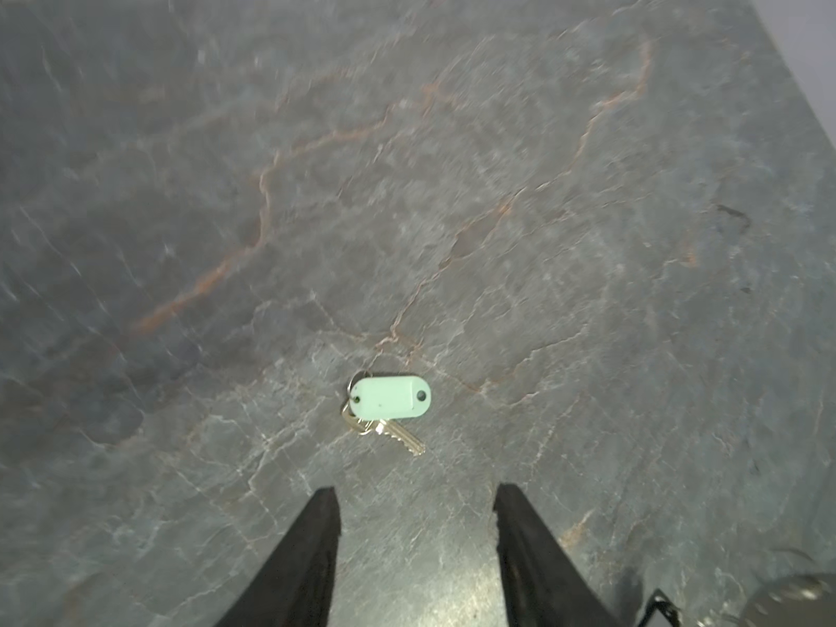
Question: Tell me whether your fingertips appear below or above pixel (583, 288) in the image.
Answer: below

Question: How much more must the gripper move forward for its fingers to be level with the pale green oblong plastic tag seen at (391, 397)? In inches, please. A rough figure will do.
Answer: ~4 inches

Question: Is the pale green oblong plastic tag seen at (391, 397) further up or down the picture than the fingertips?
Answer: up

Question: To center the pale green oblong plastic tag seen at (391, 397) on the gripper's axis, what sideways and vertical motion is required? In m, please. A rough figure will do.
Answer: left 0.01 metres, down 0.05 metres

